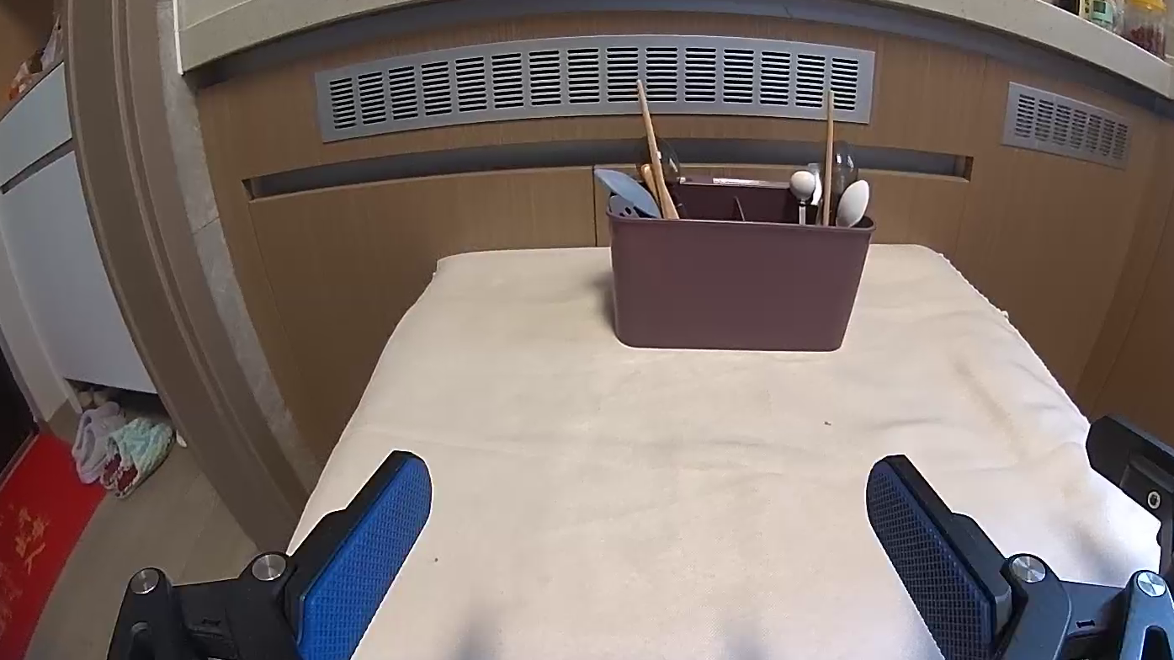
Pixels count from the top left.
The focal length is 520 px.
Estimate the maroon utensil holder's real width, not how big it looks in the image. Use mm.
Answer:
From the image, the width of the maroon utensil holder is estimated at 174 mm.
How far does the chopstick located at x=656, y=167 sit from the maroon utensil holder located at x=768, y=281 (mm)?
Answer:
The actual distance between the maroon utensil holder located at x=768, y=281 and the chopstick located at x=656, y=167 is close to 117 mm.
